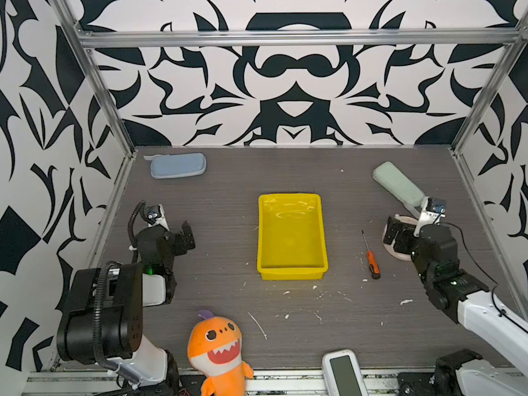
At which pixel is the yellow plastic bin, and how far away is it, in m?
(291, 244), 1.004 m
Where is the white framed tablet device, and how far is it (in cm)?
(348, 392), 71.4 cm
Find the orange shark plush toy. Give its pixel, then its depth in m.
(214, 346), 0.735 m
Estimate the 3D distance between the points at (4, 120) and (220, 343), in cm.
64.6
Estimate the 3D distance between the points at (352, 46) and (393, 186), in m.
0.441
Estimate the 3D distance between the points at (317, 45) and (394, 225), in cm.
55.1
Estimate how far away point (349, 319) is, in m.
0.863
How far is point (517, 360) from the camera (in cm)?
49.8
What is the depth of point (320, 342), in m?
0.829
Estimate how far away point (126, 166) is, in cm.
125.1
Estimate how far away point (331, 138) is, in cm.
125.4
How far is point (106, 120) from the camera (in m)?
1.147
